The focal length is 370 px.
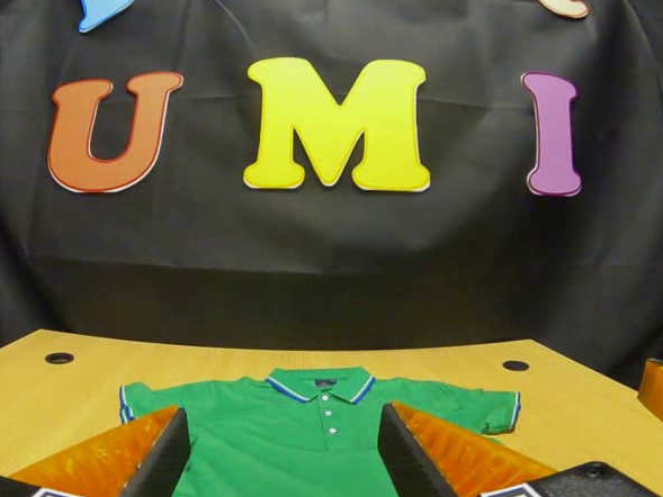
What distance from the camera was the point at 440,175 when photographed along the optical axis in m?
0.639

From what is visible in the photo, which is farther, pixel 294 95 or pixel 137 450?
pixel 294 95

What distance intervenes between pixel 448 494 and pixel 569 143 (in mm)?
774

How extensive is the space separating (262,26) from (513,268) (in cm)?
74.6

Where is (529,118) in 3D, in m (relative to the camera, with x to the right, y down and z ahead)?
(0.411, -0.294, 0.611)

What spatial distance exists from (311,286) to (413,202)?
255 millimetres

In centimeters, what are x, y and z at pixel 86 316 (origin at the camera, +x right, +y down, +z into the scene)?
(-50.3, 16.4, 60.9)

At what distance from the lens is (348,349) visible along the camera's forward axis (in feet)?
2.253

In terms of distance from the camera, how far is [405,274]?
2.188ft

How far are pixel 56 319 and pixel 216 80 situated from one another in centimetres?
66.2

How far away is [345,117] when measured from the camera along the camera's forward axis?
61.2 centimetres

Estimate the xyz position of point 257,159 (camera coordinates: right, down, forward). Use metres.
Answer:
(-0.130, -0.181, 0.612)

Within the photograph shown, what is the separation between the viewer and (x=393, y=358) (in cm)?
62.2

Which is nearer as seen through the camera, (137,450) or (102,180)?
(137,450)

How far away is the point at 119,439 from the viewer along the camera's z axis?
3.41 inches

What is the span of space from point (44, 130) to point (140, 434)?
30.96 inches

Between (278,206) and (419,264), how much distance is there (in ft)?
0.943

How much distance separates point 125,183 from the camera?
59.1 cm

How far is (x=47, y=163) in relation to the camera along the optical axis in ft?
1.804

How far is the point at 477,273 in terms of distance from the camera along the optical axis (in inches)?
26.80
